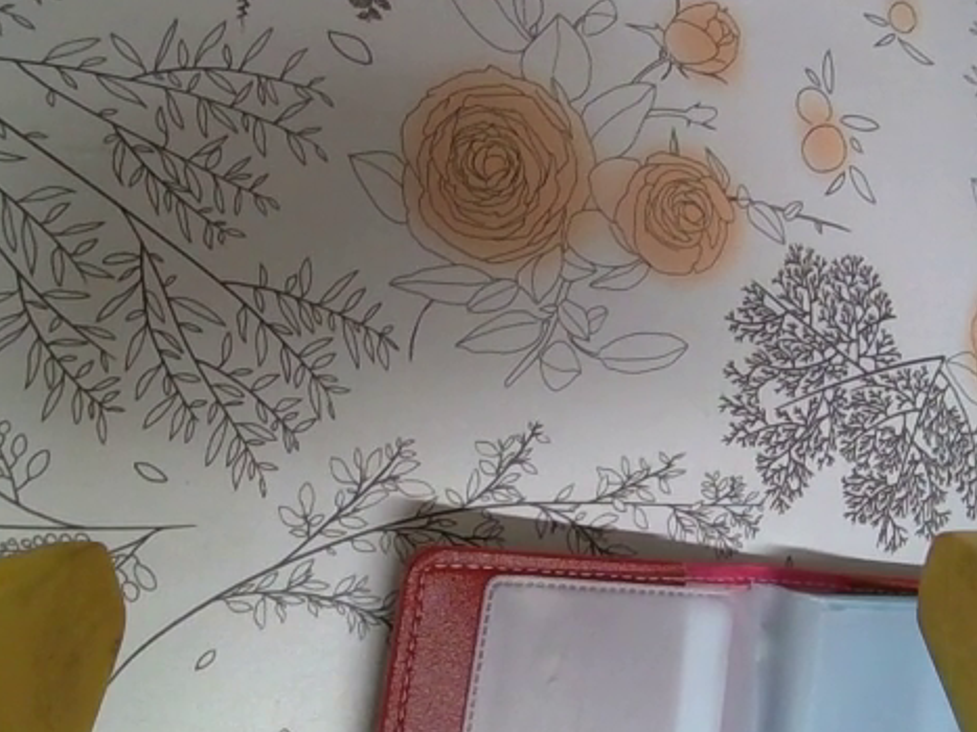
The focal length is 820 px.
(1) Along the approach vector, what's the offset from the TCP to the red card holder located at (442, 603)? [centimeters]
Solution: 3.8 centimeters
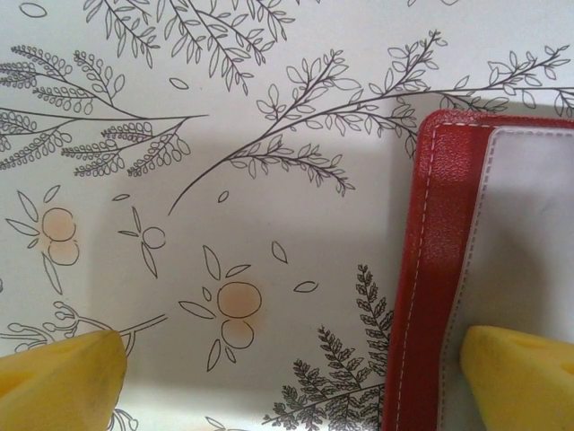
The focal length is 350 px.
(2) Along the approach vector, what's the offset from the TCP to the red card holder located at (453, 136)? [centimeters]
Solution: 1.9 centimeters
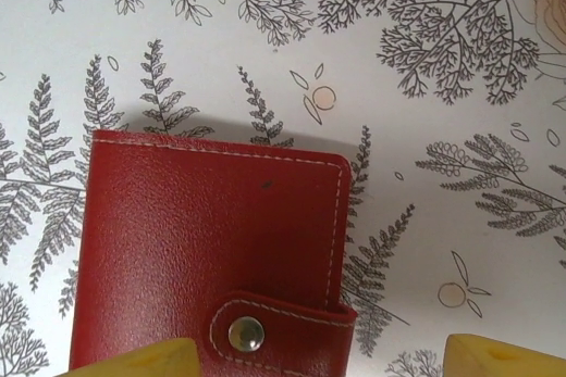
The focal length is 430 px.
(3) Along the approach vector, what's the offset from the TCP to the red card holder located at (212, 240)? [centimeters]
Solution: 3.0 centimeters
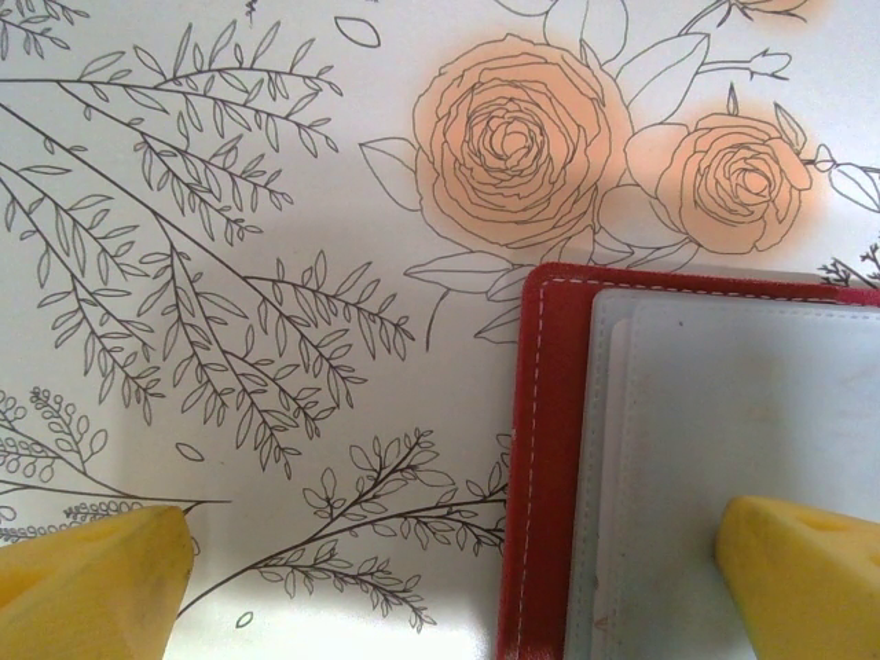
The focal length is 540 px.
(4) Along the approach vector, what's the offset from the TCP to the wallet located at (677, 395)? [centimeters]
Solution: 1.1 centimeters
